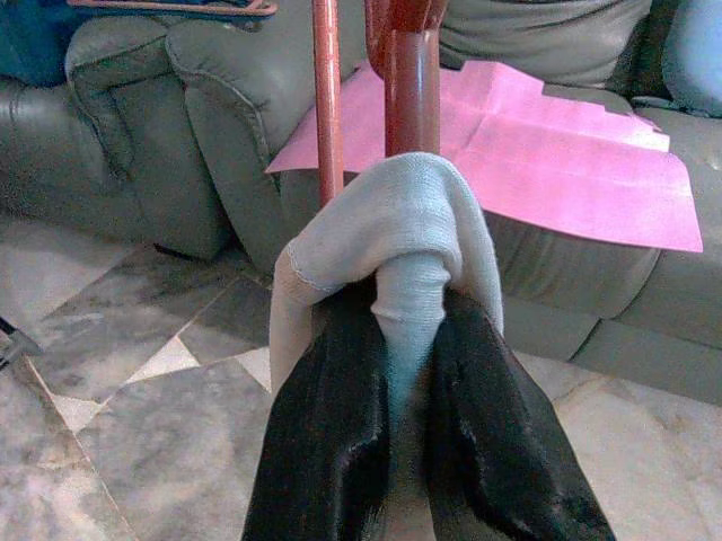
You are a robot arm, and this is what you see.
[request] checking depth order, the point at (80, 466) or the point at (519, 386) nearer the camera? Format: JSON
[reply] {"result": "point at (519, 386)"}
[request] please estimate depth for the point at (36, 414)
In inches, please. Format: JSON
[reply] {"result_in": 33.0}
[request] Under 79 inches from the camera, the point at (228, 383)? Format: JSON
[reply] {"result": true}
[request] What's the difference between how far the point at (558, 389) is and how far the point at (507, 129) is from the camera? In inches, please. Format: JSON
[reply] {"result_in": 6.2}
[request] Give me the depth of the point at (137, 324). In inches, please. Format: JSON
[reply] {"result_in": 38.2}
